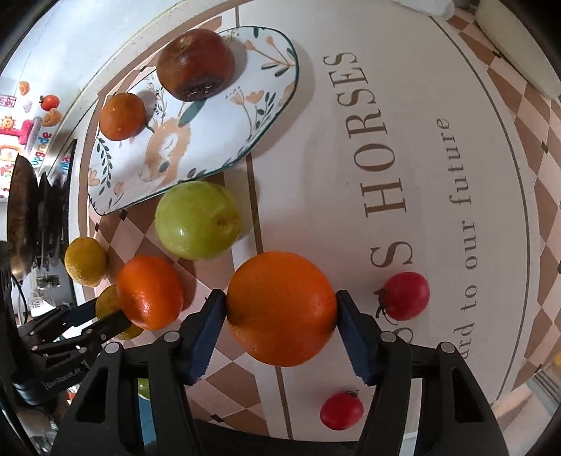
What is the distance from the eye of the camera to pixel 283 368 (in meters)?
0.15

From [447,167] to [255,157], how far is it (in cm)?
13.9

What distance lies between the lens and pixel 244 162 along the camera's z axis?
15.2cm

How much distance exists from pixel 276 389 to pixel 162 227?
0.15 m

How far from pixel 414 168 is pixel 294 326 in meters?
0.12

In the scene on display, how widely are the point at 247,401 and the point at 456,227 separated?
8.76 inches

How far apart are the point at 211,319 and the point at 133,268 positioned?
96mm

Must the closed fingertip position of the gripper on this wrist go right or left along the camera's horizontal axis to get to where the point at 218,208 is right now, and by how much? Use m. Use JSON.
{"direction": "left", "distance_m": 0.035}

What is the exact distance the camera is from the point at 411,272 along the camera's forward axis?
0.11 meters

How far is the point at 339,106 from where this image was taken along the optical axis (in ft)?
0.43

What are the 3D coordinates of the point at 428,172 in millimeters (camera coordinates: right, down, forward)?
(99, -44, 114)

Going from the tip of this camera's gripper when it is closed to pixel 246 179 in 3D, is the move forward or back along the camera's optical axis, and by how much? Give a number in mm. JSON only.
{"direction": "forward", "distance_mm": 23}

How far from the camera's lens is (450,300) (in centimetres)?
11.0

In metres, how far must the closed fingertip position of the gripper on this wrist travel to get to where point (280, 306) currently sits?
0.04

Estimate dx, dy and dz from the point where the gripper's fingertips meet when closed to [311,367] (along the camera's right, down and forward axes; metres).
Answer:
(0.023, 0.060, 0.010)

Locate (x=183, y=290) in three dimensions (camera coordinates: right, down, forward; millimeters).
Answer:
(-83, 46, 172)

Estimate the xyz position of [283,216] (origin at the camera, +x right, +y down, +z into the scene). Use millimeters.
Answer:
(3, -15, 144)

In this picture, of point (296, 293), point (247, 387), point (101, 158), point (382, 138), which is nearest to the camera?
point (296, 293)

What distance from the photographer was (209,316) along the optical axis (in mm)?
86

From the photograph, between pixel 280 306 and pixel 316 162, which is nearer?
pixel 280 306

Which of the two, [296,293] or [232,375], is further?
[232,375]

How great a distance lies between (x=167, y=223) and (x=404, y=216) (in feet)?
0.48

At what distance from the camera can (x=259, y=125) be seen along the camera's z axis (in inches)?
5.07

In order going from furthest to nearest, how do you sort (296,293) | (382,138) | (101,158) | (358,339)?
(101,158)
(382,138)
(296,293)
(358,339)

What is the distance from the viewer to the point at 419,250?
11.8cm

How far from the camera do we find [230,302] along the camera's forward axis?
103 millimetres
